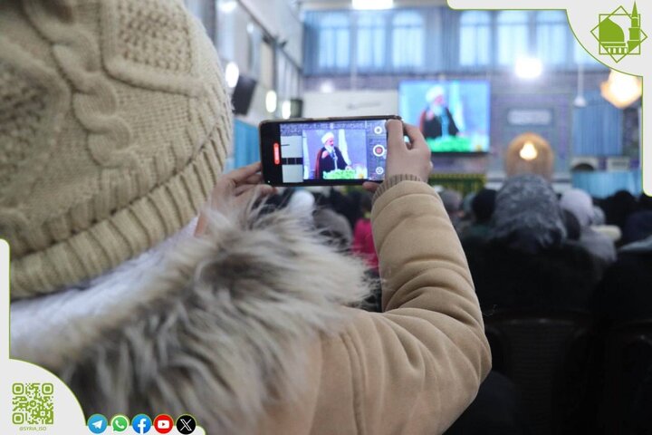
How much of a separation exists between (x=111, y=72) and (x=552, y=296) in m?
1.35

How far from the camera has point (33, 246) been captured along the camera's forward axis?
45cm

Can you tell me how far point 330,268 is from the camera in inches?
19.7

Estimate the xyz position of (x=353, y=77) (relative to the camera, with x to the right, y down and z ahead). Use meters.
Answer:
(0.43, -2.20, 9.59)

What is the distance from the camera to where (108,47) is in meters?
0.44

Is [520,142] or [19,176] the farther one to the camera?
[520,142]

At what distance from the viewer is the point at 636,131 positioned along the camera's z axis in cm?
922

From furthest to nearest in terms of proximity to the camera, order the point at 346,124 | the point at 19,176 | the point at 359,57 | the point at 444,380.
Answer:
the point at 359,57
the point at 346,124
the point at 444,380
the point at 19,176

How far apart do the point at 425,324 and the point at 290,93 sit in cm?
873

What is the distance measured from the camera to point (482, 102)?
9.10 meters

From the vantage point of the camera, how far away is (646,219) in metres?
3.11

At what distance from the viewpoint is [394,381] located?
1.61 ft

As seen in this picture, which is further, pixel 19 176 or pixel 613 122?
pixel 613 122

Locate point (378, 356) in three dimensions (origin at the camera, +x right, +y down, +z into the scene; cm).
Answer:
(4, 11, 49)

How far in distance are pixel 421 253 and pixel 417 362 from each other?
0.40 ft

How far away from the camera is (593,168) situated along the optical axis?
9.34 meters

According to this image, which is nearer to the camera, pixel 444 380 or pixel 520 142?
pixel 444 380

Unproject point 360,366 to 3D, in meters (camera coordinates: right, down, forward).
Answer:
(0.03, 0.12, 0.47)

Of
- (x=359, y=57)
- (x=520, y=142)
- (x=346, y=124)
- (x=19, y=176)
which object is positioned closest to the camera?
(x=19, y=176)

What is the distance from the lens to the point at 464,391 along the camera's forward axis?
558 mm

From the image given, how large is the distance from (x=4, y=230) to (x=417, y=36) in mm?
9549

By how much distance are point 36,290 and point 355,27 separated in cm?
951

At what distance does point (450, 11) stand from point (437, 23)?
0.89 ft
